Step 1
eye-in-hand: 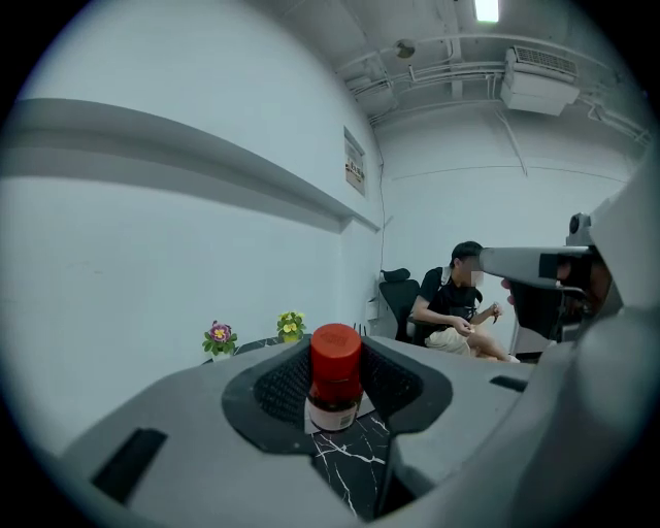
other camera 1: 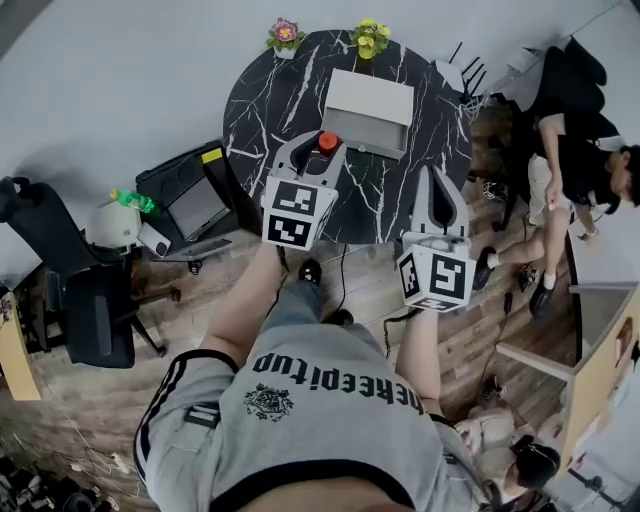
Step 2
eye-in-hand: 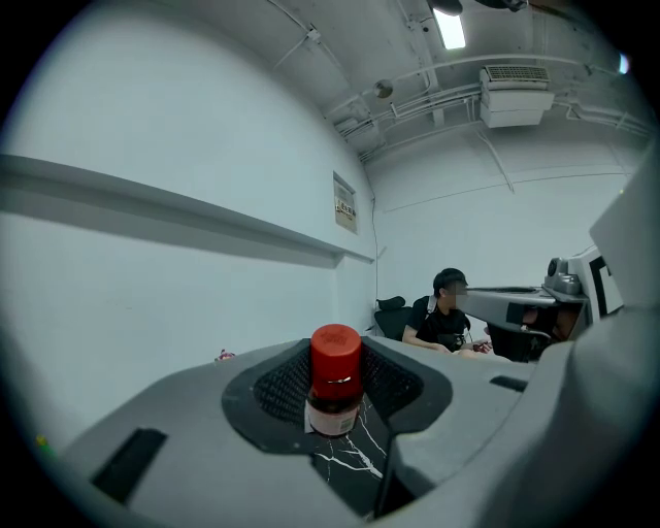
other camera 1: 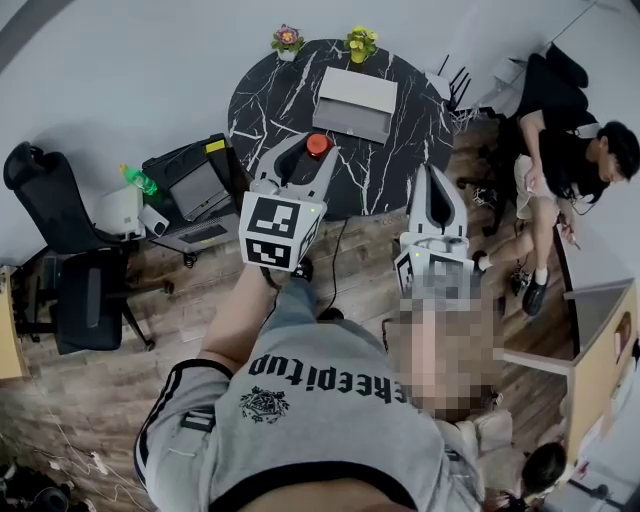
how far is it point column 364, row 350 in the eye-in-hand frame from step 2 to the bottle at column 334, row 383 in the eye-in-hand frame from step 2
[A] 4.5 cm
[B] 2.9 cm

[B] 2.9 cm

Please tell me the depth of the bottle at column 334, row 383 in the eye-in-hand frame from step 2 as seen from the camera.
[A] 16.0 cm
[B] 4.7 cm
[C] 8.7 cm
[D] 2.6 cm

[C] 8.7 cm

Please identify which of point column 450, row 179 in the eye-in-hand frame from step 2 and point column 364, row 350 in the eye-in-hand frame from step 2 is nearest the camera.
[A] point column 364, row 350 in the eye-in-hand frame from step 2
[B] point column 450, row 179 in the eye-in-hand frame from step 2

[A] point column 364, row 350 in the eye-in-hand frame from step 2

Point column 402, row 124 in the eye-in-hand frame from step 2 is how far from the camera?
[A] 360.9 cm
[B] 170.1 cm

[B] 170.1 cm

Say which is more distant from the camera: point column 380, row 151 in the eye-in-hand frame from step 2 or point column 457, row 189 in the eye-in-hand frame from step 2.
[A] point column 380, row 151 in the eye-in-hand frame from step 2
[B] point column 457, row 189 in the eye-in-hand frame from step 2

[A] point column 380, row 151 in the eye-in-hand frame from step 2

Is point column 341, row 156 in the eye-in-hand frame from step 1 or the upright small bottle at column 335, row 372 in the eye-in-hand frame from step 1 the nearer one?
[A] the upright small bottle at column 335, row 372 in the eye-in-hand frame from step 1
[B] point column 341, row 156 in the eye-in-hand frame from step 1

[A] the upright small bottle at column 335, row 372 in the eye-in-hand frame from step 1

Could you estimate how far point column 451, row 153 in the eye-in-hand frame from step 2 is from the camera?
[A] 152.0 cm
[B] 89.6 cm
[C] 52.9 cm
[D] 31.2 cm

[A] 152.0 cm

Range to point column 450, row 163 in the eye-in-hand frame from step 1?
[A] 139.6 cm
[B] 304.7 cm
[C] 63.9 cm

[A] 139.6 cm

